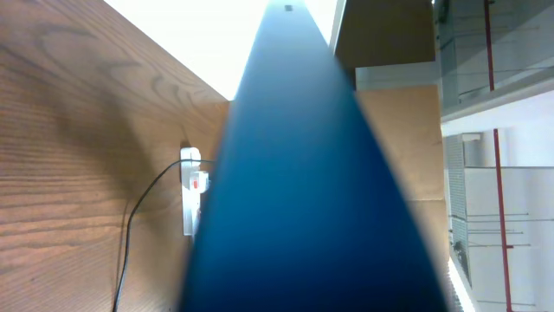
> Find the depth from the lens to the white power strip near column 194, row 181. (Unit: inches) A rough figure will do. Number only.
25
